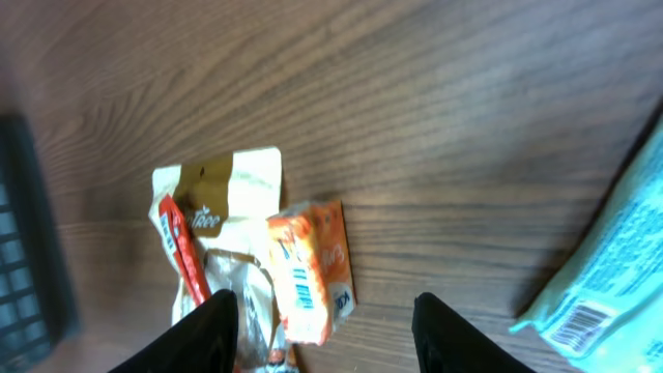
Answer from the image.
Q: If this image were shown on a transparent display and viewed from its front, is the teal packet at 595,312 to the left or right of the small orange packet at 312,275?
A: Right
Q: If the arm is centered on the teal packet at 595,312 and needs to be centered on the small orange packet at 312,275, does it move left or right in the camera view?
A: Left
